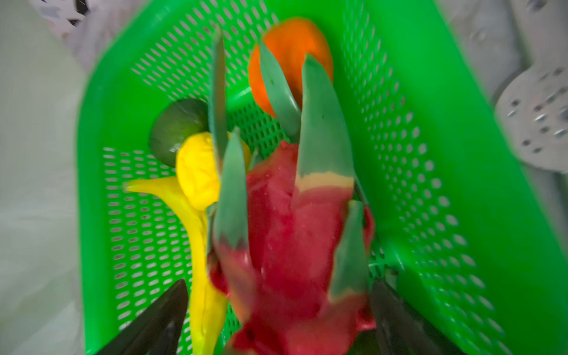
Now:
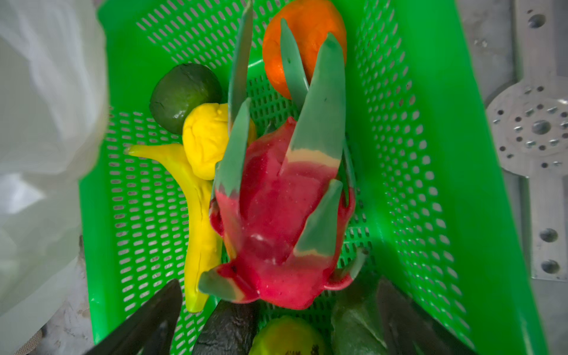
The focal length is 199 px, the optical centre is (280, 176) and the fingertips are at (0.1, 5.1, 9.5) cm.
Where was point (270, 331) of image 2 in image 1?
out of view
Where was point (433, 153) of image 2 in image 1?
[437, 158]
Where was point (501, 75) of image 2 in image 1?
[508, 64]
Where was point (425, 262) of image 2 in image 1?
[452, 288]
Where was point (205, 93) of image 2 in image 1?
[199, 125]
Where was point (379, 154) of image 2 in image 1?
[382, 165]
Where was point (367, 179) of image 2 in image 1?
[372, 193]
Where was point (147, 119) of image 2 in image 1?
[147, 156]
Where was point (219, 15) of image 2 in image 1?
[206, 49]
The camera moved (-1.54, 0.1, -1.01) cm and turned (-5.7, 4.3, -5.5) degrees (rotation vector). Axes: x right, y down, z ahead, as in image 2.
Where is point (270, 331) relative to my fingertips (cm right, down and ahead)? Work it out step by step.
Same point in image 1: out of view, so can't triangulate
Depth by eye ≈ 15.5 cm
Right of the camera ≈ -0.7 cm
Down from the camera ≈ 11.3 cm
From the fingertips = (right, down, depth) - fingertips = (-0.7, 11.3, 15.5) - (0.1, 5.1, 9.5) = (-0.8, 6.2, 6.0) cm
Is that point where the fingertips would close? no
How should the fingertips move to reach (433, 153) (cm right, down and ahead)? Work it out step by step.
Same point in image 1: (437, 158)
Lens distortion: small
With the camera's turn undone = (437, 158) rotated by (5.7, -4.3, 5.5) degrees = (417, 153)
Disparity in x = 417 - 433 = -16 px
Pixels from centre = 417 - 280 = 137 px
Depth = (focal length × move right - pixels from centre × move ahead) / disparity = (199 × (-1.54) - 137 × (-1.01)) / (-16) = (-306.46 - (-138.37)) / (-16) = -168.09 / (-16) = 10.5 cm
Right of the camera = (x - centre x) × depth / focal length = (433 - 280) × 10.5 / 199 = 8.1 cm
Down from the camera = (y - centre y) × depth / focal length = (153 - 176) × 10.5 / 199 = -1.2 cm
From the fingertips = (right, down, depth) - fingertips = (8.1, -1.2, 10.5) - (0.1, 5.1, 9.5) = (8.0, -6.3, 1.0) cm
Is that point where the fingertips would close? no
